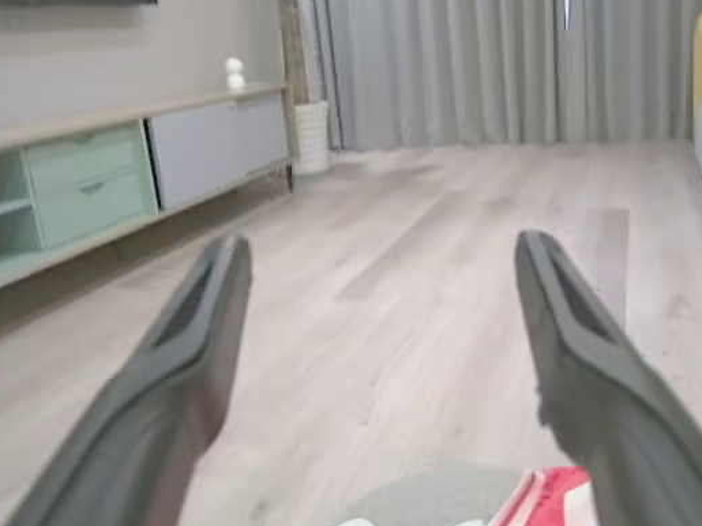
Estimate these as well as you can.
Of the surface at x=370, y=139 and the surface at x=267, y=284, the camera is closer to the surface at x=267, y=284.
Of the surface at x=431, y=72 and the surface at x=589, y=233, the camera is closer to the surface at x=589, y=233.
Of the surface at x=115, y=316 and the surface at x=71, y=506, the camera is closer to the surface at x=71, y=506.
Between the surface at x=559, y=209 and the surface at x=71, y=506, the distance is 2.4 metres.
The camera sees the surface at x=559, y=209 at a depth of 2.3 metres.
